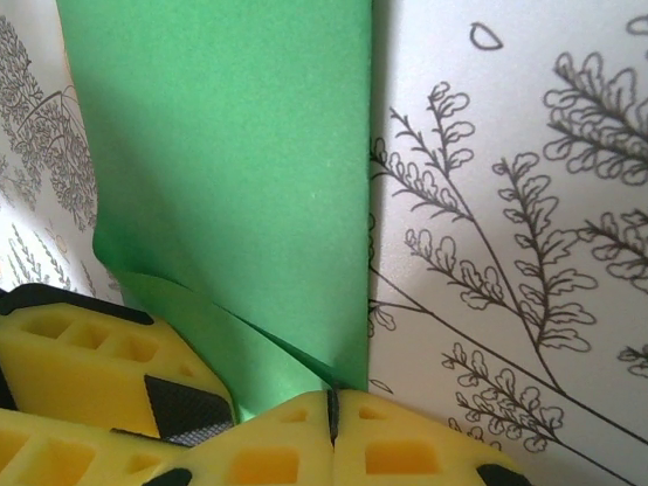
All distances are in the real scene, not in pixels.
How far do you reckon the spot at [136, 370] is from the spot at [108, 23]? ~0.08m
quick q: the spot at [108, 23] farther from cam than the spot at [570, 405]? Yes
The spot at [601, 358] is less than 0.04m from camera, true? No
Looking at this photo, what's the depth of the spot at [190, 369]? ~0.12m
From where this photo was taken, how far away is the spot at [55, 94]? ~0.13m
Distance from the spot at [601, 358] to the spot at [570, 405]? ~0.01m
